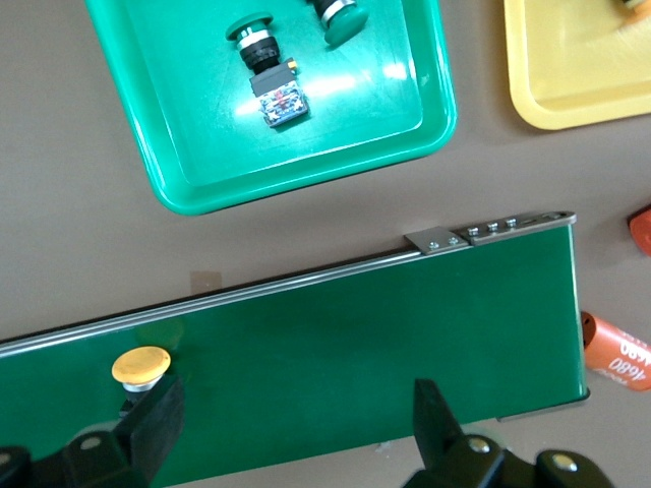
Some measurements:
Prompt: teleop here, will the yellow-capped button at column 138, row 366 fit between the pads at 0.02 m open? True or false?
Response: false

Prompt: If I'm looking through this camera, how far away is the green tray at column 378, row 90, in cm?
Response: Close to 32.6 cm.

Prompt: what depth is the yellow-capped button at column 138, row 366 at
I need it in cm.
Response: The depth is 28.4 cm.

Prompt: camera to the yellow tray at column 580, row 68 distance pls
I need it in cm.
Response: Looks like 32.1 cm.

